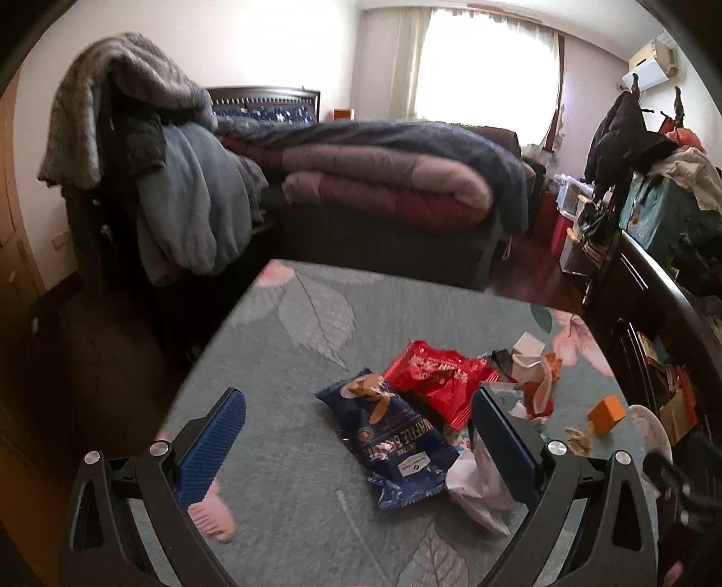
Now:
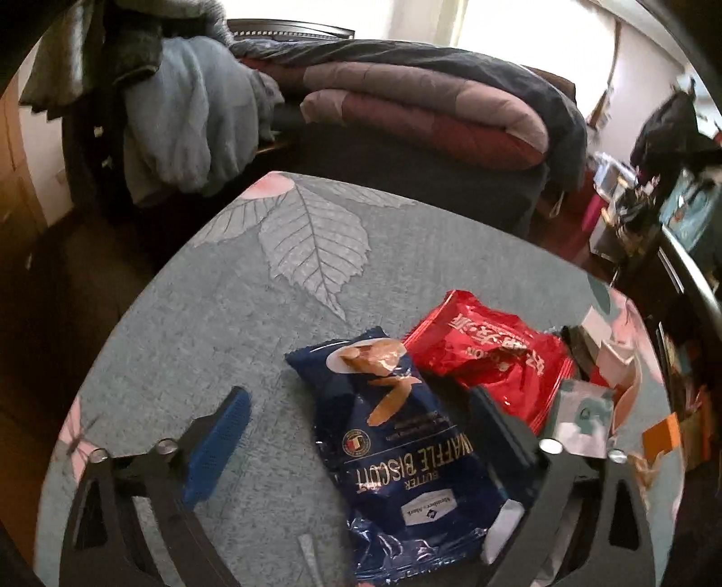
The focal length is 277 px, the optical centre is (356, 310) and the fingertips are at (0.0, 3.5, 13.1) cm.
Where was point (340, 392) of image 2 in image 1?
[351, 409]
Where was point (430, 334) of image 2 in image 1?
[397, 369]
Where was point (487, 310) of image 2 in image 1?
[432, 350]
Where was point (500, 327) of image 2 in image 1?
[439, 359]
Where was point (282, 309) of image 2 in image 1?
[305, 365]
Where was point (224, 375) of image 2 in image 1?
[277, 408]
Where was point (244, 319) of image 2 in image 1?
[282, 373]
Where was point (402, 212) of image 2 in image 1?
[375, 287]
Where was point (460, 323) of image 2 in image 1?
[415, 360]
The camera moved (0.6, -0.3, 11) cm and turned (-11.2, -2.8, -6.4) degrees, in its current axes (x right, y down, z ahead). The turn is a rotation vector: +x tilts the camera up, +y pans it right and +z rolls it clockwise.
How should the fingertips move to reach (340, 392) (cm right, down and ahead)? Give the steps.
Match in image 1: (351, 409)
Lens distortion: too large to triangulate
Depth by eye ≈ 12.3 cm
Right of the camera ≈ -0.8 cm
Down from the camera ≈ 3.8 cm
From the fingertips = (right, down, depth) − fingertips = (-0.8, 3.8, 12.3) − (0.0, 3.5, 13.1) = (-0.8, 0.3, -0.8) cm
Between the fingers? yes
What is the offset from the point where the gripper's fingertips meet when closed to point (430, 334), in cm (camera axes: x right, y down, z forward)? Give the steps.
Match in image 1: (397, 369)
Lens distortion: small
With the camera's turn undone = (397, 369) rotated by (11.2, 2.8, 6.4) degrees = (406, 319)
Disparity in x = 406 − 430 = -24 px
Pixels from centre = 406 − 356 = 50 px
Depth = (focal length × move right − pixels from centre × move ahead) / disparity = (277 × 0.6 − 50 × 11) / (-24) = (166.2 − 550) / (-24) = -383.8 / (-24) = 16.0 cm
Right of the camera = (x − centre x) × depth / focal length = (430 − 356) × 16.0 / 277 = 4.3 cm
Down from the camera = (y − centre y) × depth / focal length = (334 − 310) × 16.0 / 277 = 1.4 cm
From the fingertips = (right, down, depth) − fingertips = (4.3, 1.4, 16.0) − (0.0, 3.5, 13.1) = (4.3, -2.1, 2.9) cm
Between the fingers? no
